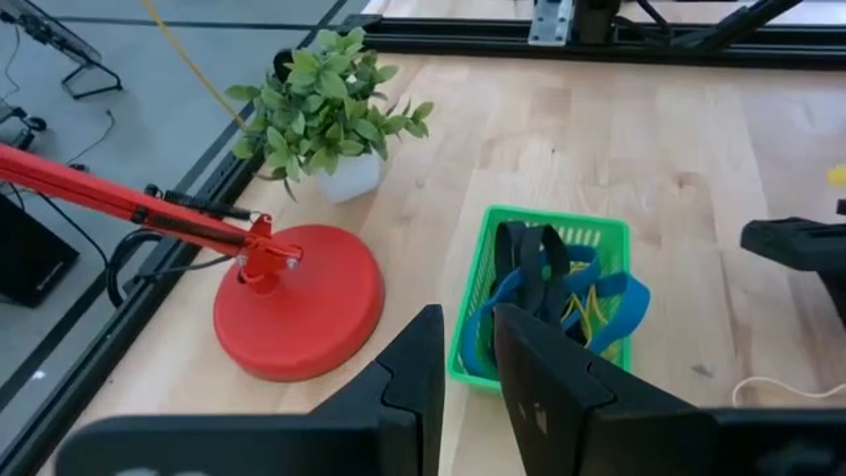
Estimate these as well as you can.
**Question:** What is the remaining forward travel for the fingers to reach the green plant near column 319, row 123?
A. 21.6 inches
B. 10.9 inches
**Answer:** B.

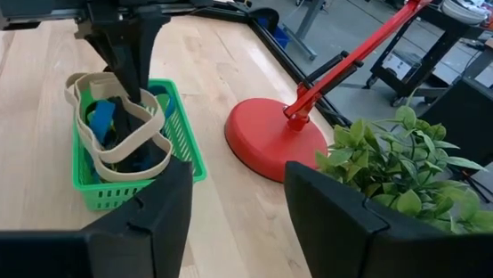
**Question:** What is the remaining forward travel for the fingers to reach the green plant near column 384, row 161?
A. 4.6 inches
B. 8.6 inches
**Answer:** A.

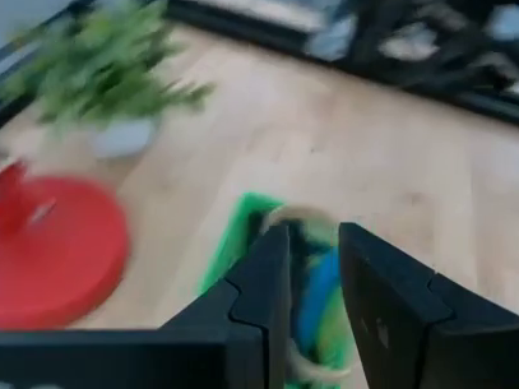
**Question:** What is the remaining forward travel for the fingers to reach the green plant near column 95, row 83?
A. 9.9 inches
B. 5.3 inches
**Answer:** A.

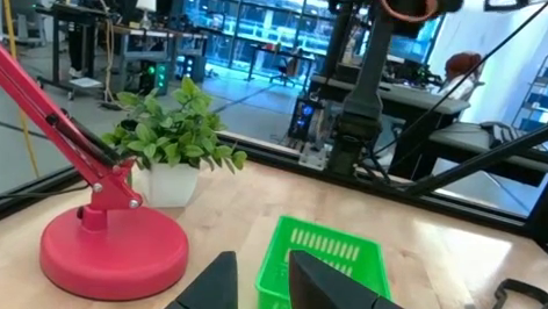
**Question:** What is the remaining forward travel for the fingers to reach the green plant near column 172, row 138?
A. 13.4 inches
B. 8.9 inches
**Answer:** A.

